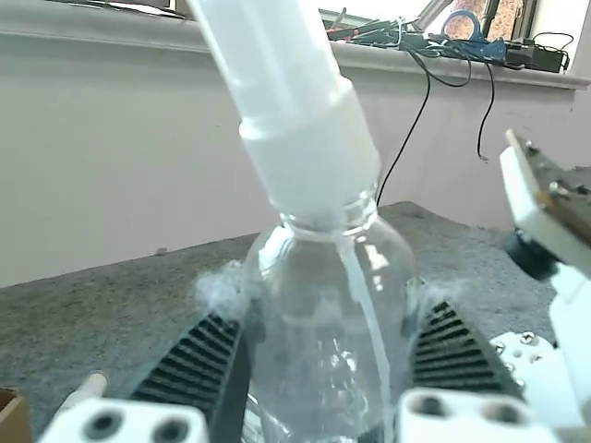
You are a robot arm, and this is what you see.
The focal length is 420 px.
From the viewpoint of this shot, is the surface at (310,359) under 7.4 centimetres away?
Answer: nope
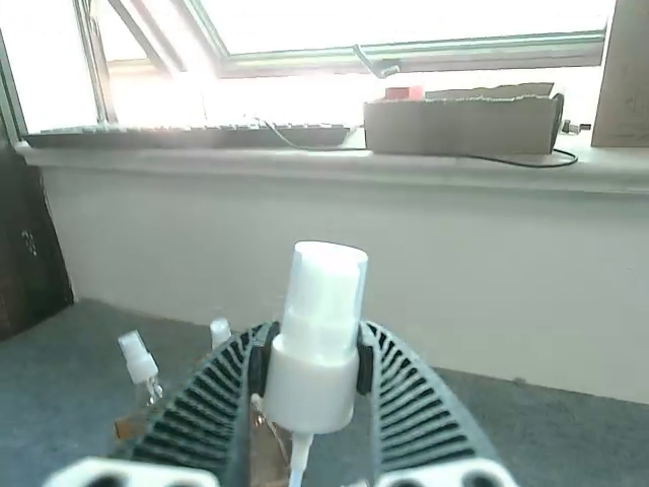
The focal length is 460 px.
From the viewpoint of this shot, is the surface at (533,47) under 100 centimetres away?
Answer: yep
